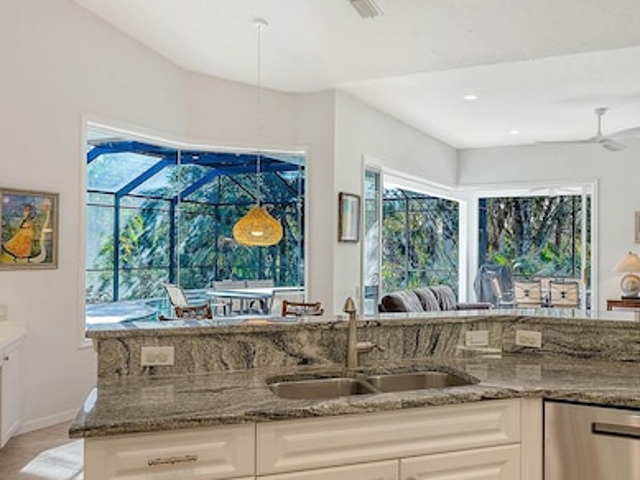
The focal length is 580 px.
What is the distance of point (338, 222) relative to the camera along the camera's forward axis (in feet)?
19.0

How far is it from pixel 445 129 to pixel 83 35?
4.35 metres

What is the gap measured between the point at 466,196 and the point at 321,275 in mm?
4156

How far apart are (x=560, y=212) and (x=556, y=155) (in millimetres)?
871

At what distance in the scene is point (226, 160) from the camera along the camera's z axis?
6476 millimetres

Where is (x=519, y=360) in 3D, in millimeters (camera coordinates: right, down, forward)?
(862, 524, 2408)

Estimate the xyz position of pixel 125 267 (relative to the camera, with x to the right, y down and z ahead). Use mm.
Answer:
(-1948, 279, 6156)

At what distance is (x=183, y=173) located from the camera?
656cm

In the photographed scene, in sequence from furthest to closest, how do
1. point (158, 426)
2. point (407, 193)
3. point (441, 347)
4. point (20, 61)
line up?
point (407, 193) → point (20, 61) → point (441, 347) → point (158, 426)

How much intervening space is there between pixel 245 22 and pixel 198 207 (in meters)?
2.77

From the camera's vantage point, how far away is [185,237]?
21.9ft

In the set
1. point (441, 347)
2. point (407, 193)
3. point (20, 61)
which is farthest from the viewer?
point (407, 193)

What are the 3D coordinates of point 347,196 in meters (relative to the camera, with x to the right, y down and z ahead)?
(0.30, -0.45, 5.96)

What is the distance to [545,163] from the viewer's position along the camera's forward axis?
818 centimetres

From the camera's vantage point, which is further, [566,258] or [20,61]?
[566,258]

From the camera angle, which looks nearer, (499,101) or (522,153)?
(499,101)

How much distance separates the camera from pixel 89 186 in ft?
19.1

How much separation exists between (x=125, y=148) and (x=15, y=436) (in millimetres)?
2902

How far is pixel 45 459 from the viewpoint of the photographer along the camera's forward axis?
3.87 metres

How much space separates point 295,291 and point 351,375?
3875mm

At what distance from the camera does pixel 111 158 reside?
6058 mm

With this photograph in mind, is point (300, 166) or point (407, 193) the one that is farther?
point (407, 193)

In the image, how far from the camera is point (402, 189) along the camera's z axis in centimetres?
790
